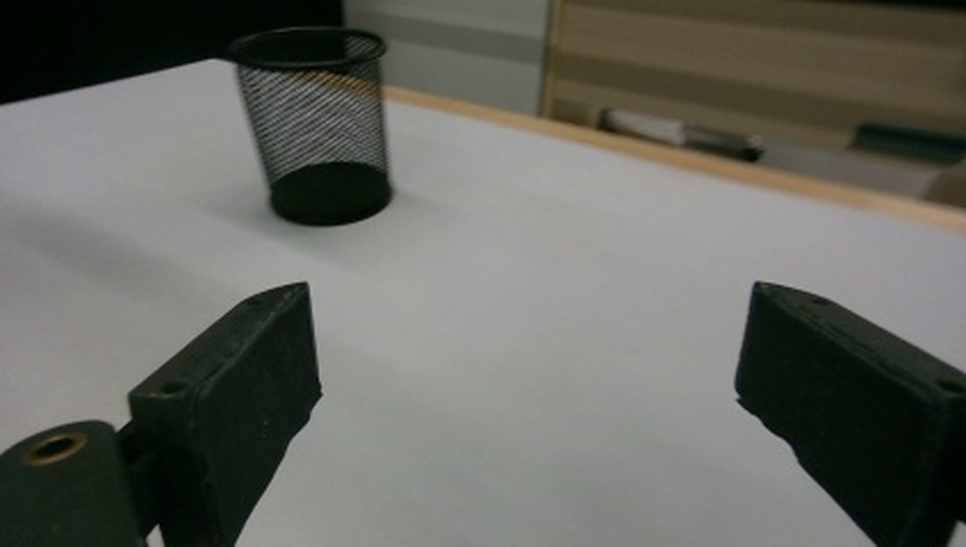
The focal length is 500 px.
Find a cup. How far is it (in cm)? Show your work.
Pixel: (317, 126)
Opposite edges: (251, 128), (384, 124)
Apparent size = √((384 − 251)² + (128 − 124)²) = 133 px
Real size ≈ 7.5 cm
Depth = focal length × real size ÷ apparent size = 500 × 7.5 ÷ 133 = 28.2 cm
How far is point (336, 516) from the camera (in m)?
0.16
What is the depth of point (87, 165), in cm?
36.6
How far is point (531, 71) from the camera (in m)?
1.46
